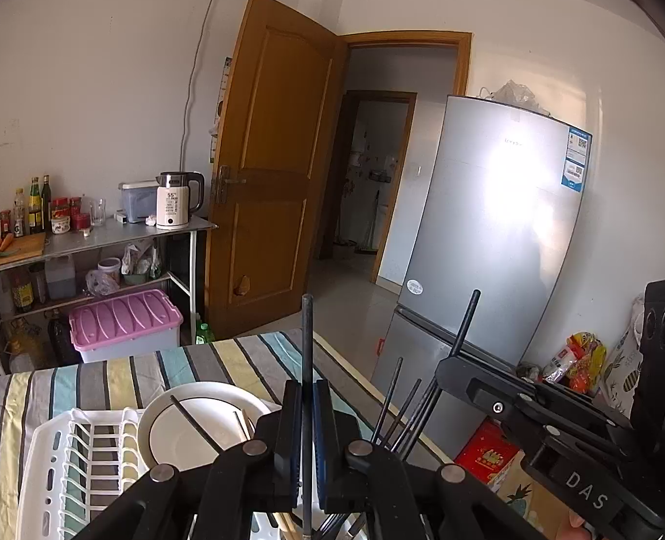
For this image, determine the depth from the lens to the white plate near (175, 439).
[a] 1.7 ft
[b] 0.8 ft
[b]
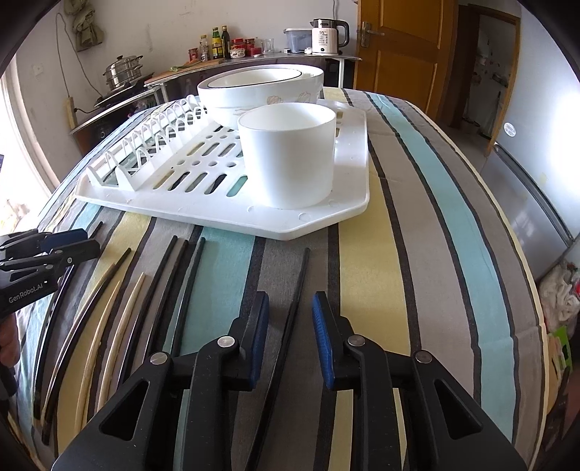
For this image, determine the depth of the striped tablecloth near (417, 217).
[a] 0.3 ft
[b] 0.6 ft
[b]
